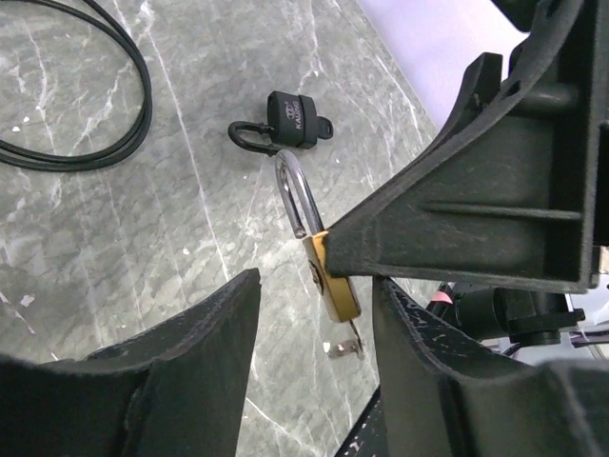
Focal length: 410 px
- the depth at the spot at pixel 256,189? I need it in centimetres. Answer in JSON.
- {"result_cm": 40.8}
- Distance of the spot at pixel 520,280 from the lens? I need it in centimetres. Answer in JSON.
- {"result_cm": 12.2}
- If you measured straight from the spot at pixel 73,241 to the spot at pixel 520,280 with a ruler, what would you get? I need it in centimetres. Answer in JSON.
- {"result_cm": 28.9}
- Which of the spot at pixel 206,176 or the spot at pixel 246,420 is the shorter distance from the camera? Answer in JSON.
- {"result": "spot at pixel 246,420"}
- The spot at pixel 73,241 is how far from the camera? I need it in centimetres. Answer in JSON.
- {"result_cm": 29.8}
